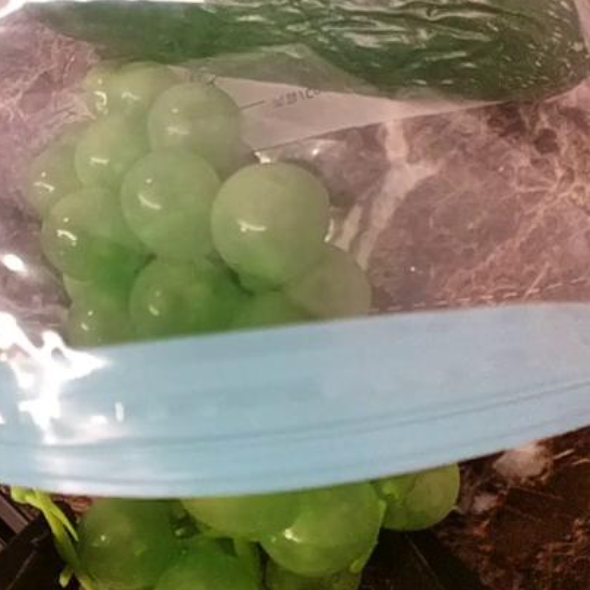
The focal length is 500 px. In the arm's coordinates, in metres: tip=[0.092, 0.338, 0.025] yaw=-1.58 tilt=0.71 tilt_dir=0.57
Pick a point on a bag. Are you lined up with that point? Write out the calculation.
Bag: pixel (416, 98)
Where the gripper would land if lowered vertically: (227, 530)
Error right in the picture ≈ 0.040 m
Error up in the picture ≈ 0.091 m
Picture right, in the arm's axes = (cos(yaw), sin(yaw)) = (cos(-1.58), sin(-1.58)) = (-0.009, -1.000)
Picture up, in the arm's axes = (-sin(yaw), cos(yaw)) = (1.000, -0.009)
Move = error right · picture right + error up · picture up = 0.040 · (-0.009, -1.000) + 0.091 · (1.000, -0.009) = (0.091, -0.041) m
New position = tip + move = (0.092, 0.338) + (0.091, -0.041) = (0.183, 0.297) m
Length of the move = √(0.091² + (-0.041)²) = 0.100 m
Lined up (within 0.02 m)? 0.100 ≥ 0.02, so no
